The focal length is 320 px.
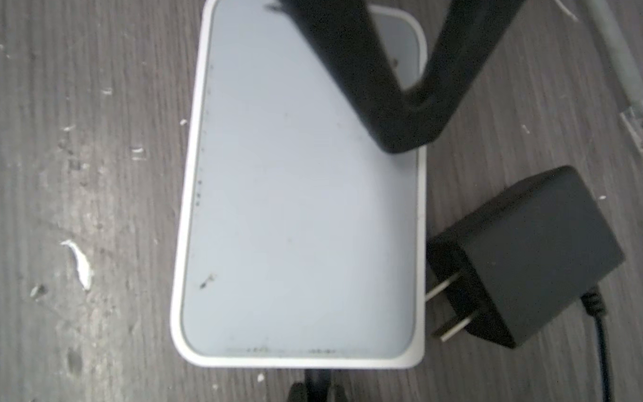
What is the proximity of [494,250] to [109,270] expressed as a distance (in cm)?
12.0

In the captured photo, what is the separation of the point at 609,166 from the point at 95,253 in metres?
0.201

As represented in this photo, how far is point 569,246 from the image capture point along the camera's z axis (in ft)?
0.322

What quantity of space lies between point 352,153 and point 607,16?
0.131m

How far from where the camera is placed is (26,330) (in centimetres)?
9.5

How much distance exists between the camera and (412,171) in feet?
0.326

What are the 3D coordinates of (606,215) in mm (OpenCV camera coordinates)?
(120, 6, 132)

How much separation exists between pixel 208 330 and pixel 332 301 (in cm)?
3.4

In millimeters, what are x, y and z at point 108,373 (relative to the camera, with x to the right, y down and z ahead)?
(-65, 50, 96)

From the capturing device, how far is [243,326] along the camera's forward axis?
3.34 inches

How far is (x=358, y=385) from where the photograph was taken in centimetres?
10.5

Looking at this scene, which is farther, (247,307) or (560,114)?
(560,114)

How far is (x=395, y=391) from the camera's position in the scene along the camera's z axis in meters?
0.107

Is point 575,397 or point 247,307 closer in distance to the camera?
point 247,307

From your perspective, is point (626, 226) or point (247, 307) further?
point (626, 226)

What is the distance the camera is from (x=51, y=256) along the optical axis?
10.0 cm

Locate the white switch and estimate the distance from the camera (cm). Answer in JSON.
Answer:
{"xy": [303, 188], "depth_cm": 9.5}

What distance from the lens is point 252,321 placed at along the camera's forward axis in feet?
0.280
